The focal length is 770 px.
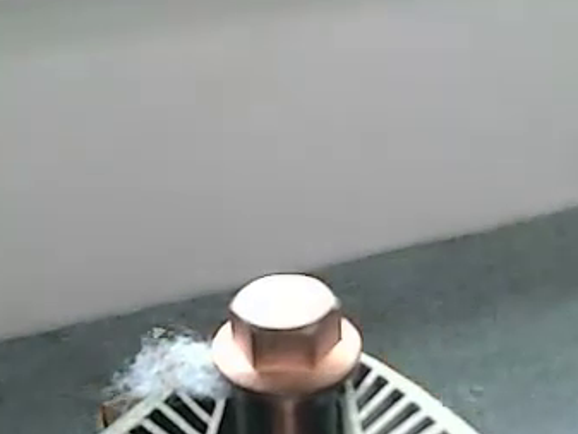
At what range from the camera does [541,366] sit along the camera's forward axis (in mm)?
503

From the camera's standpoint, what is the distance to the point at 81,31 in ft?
1.545

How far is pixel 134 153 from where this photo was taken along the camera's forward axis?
518 millimetres

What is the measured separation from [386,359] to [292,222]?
0.430 feet

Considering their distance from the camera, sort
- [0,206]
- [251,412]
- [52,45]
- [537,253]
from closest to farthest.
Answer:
[251,412] < [52,45] < [0,206] < [537,253]

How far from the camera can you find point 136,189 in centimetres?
53.1

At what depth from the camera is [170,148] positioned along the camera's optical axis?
525 millimetres

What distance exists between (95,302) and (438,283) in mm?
256

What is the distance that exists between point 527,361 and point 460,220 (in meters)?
0.159

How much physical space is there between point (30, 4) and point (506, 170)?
0.377m

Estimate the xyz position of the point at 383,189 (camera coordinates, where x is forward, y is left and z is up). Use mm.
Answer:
(596, -73, 21)

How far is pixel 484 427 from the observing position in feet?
1.505

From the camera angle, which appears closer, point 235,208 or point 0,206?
point 0,206

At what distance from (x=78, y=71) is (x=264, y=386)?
1.325 ft

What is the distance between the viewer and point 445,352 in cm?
51.7

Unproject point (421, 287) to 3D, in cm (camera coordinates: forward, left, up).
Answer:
(58.3, -10.0, -5.3)

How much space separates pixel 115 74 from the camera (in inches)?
19.26

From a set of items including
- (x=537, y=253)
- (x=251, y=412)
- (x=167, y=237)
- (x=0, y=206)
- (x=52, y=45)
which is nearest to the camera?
(x=251, y=412)

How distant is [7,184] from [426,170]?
0.303 metres

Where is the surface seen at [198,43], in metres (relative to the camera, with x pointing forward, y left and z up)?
(0.496, 0.058, 0.110)

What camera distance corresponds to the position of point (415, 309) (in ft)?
1.833

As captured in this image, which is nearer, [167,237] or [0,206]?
[0,206]

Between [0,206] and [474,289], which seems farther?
[474,289]
